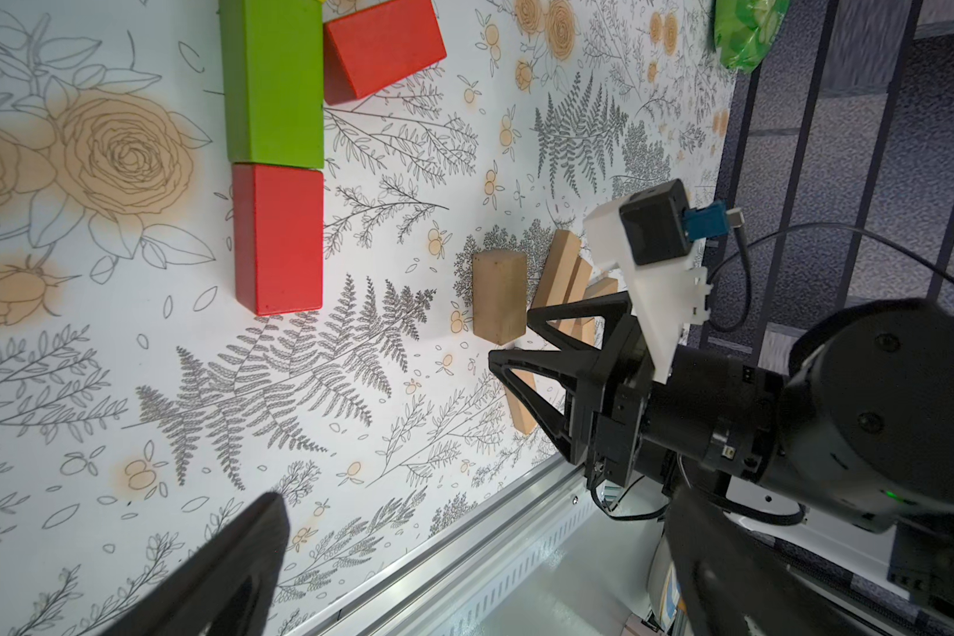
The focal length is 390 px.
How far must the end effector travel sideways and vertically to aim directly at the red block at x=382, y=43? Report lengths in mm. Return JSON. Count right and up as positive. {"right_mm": -40, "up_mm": 100}
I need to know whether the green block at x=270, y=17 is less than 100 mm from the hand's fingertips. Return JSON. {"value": false}
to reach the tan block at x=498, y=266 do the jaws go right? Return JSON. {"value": true}
